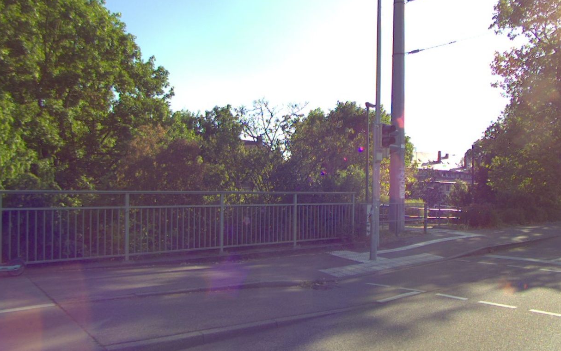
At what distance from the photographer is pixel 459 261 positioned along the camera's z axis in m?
10.5

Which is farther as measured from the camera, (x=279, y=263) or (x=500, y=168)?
(x=500, y=168)

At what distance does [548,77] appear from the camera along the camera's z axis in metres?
22.7

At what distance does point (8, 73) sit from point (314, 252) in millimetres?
9045

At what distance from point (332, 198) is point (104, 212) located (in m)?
6.18

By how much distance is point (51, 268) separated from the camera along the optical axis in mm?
7717

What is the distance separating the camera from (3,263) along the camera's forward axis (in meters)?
7.17

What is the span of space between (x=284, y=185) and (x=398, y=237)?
3.92 m

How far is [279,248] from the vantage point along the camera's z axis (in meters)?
10.7

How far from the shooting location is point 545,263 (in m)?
10.0

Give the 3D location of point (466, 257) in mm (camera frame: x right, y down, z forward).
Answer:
(4547, 1930, 11177)

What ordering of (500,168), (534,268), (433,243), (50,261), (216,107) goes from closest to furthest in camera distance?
(50,261)
(534,268)
(433,243)
(500,168)
(216,107)

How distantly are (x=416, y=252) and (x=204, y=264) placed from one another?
221 inches

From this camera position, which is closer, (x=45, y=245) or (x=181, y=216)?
(x=45, y=245)

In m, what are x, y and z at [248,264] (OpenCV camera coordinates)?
(-0.65, 1.74, 9.31)

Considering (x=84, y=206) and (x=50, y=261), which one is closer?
(x=50, y=261)

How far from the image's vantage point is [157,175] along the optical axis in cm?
1030

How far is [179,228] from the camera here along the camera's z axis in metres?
10.5

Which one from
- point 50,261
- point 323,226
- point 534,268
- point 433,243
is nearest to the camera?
point 50,261

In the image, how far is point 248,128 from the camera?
1249 centimetres

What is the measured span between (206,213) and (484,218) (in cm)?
1282

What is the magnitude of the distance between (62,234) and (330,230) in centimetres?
666

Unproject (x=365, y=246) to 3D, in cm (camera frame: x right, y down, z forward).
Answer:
(227, 183, 1222)
